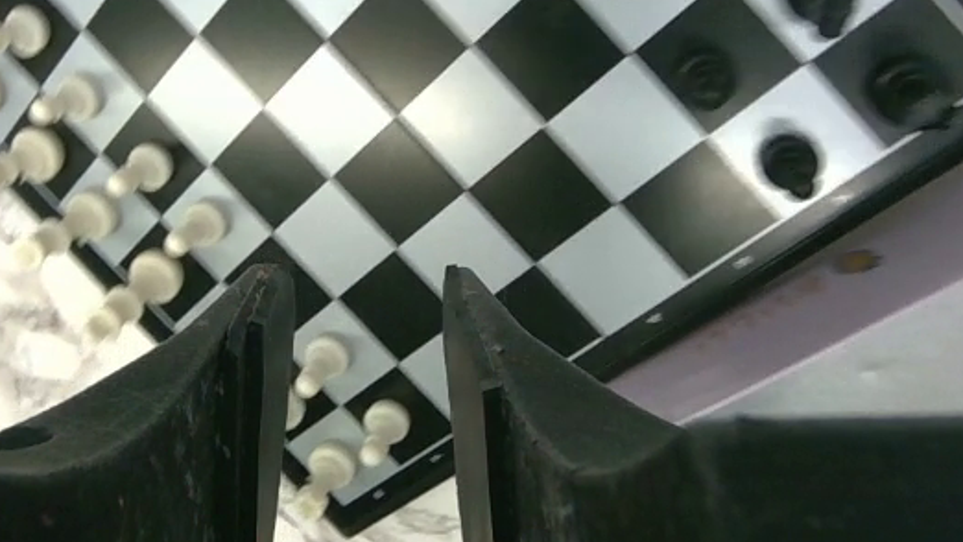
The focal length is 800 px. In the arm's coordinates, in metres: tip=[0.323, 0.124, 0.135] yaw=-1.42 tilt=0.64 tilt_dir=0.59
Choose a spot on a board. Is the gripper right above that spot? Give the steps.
Board: at (489, 37)
Where the gripper would land: (481, 143)
Gap right in the image ≈ 0.002 m
Gap up in the image ≈ 0.032 m
Image right, in the arm's axes = (cos(yaw), sin(yaw)) = (cos(-1.42), sin(-1.42)) = (0.150, -0.989)
Image up, in the arm's axes = (-sin(yaw), cos(yaw)) = (0.989, 0.150)
Move = gap right × image right + gap up × image up = 0.002 × (0.150, -0.989) + 0.032 × (0.989, 0.150) = (0.032, 0.003) m
Goal = tip + move = (0.323, 0.124) + (0.032, 0.003) = (0.355, 0.127) m
Length of the move = √(0.032² + 0.003²) = 0.032 m
Lined up (within 0.02 m)? 0.032 ≥ 0.02, so no
